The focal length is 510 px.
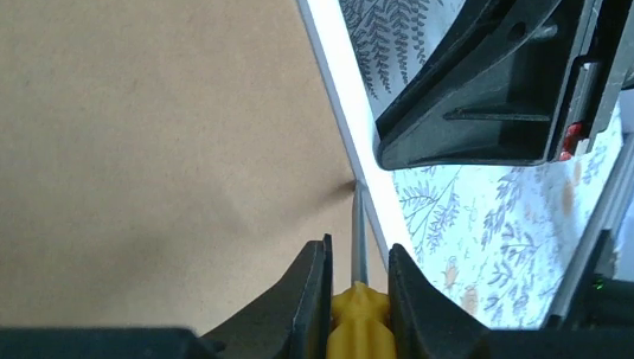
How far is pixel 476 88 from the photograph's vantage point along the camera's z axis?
0.216 m

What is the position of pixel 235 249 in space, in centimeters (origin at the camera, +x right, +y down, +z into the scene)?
(-2.7, 2.4, 17.7)

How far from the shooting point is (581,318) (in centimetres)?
50.4

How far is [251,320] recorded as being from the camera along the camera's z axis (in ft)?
0.271

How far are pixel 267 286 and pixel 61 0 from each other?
4.31 inches

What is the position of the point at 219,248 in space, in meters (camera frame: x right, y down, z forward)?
(-0.032, 0.023, 0.172)

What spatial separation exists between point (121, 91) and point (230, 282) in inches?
2.77

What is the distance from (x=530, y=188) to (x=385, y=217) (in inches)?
9.61

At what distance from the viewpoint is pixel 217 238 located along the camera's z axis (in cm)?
17.2

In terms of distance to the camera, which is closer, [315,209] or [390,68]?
[315,209]

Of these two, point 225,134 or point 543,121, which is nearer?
point 225,134

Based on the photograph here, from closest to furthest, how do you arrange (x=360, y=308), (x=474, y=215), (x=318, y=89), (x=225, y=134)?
(x=360, y=308) < (x=225, y=134) < (x=318, y=89) < (x=474, y=215)

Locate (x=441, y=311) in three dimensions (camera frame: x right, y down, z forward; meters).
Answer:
(0.022, 0.024, 0.089)

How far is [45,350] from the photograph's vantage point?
3.5 centimetres

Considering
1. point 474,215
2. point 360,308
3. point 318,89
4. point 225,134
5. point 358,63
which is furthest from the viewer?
point 474,215

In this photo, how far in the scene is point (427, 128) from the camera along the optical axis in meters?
0.219

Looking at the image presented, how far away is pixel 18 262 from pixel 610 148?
0.662 m

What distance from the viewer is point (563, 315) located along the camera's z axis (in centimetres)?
48.5

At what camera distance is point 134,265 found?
15.2 centimetres

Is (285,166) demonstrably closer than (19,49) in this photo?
No

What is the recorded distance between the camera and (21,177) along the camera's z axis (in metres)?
0.131

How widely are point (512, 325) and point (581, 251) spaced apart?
0.611 feet
